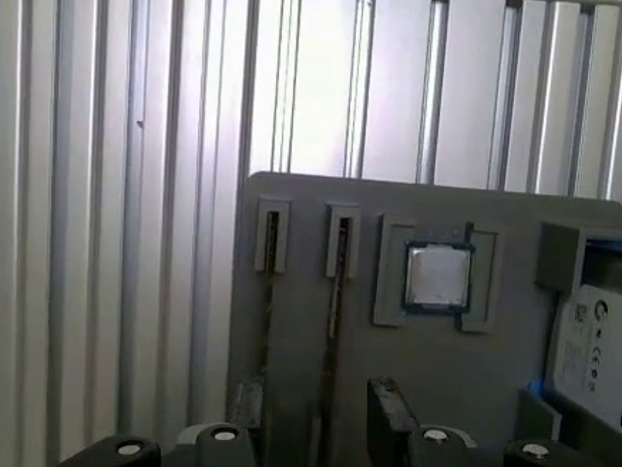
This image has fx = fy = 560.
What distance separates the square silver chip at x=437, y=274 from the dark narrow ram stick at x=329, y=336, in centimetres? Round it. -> About 7 centimetres
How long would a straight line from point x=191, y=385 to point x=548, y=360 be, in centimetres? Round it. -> About 19 centimetres
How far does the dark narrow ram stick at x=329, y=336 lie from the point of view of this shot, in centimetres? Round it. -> About 30 centimetres
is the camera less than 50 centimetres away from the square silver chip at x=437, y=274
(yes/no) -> Yes
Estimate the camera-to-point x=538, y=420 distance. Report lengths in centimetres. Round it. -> About 29 centimetres
